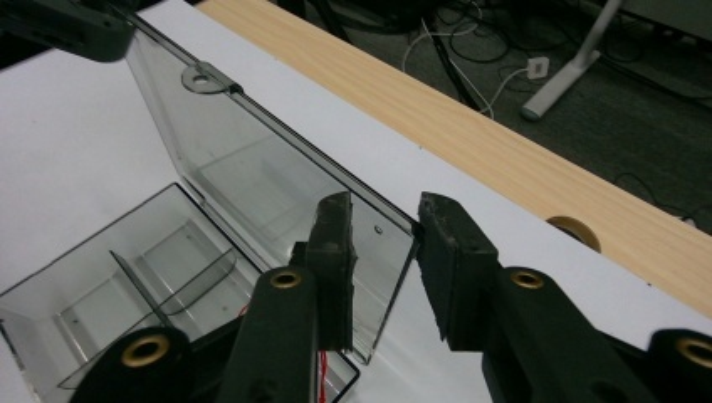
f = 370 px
Query: Estimate the distance between the camera and the spot at pixel (507, 136).
A) 0.526 meters
B) 0.375 meters
Result: B
Query: Guess how far the spot at pixel (529, 257) is from the lens.
A) 0.419 meters
B) 0.275 meters
Result: B
Query: Pick the nearer of the spot at pixel (316, 89) and the spot at pixel (333, 287).
A) the spot at pixel (333, 287)
B) the spot at pixel (316, 89)
Result: A
Query: From this vantage point, how far off is the spot at pixel (566, 180)?
A) 1.491 meters
B) 0.344 meters
C) 0.716 meters
Result: B
Query: Guess how far the spot at pixel (146, 245) is from the lens.
A) 0.273 meters
B) 1.044 meters
C) 0.533 meters
D) 0.139 meters
Result: A
Query: distance the spot at pixel (529, 257) and the spot at pixel (507, 136)
A) 0.151 meters
B) 0.102 meters
Result: A
Query: What's the distance to the spot at pixel (138, 308) from the camera position?
A) 0.252 meters
B) 0.126 meters
C) 0.506 meters
D) 0.063 meters
Result: A
